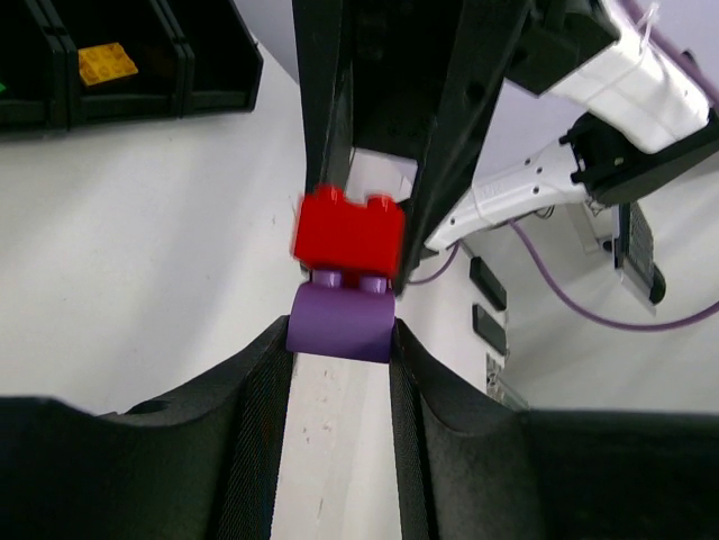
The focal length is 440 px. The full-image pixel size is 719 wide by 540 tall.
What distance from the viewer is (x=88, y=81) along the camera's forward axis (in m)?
0.415

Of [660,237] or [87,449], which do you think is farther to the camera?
[660,237]

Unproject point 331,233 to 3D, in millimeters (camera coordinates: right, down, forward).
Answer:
(-8, -12, 129)

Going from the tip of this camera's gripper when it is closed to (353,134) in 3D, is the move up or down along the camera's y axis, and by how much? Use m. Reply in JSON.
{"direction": "up", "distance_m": 0.082}

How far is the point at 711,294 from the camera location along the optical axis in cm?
115.8

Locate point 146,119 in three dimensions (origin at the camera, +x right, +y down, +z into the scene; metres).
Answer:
(-0.216, -0.156, 0.446)

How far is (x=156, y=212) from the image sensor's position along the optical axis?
17.76 inches

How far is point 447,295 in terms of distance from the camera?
921 mm

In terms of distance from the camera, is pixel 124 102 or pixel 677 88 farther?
pixel 124 102

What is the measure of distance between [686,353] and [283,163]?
1463mm

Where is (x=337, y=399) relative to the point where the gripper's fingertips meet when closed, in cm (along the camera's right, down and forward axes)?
(-2.1, 14.7, 42.1)

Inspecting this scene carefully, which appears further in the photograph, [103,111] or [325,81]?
[103,111]

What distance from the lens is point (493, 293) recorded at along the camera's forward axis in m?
1.069

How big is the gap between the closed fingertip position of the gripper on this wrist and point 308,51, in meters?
0.099

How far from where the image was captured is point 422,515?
6.9 cm

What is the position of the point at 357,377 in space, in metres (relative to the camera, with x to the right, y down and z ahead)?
(0.000, 0.147, 0.620)

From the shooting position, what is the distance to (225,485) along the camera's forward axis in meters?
0.073

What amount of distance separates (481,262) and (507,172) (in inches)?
23.29

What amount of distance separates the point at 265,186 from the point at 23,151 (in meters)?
0.274

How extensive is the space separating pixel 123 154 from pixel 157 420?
0.454 metres

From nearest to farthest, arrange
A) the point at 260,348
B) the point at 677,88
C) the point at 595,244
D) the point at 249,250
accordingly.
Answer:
the point at 260,348 < the point at 677,88 < the point at 249,250 < the point at 595,244

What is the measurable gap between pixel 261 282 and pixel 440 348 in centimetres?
43.0

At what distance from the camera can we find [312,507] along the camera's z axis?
0.490 metres

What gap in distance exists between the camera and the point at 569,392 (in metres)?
1.704

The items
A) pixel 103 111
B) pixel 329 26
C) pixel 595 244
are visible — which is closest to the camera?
pixel 329 26

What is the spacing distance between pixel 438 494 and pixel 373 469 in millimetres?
588

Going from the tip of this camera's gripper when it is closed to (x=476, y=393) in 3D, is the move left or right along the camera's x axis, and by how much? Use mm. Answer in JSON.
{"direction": "right", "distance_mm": 29}
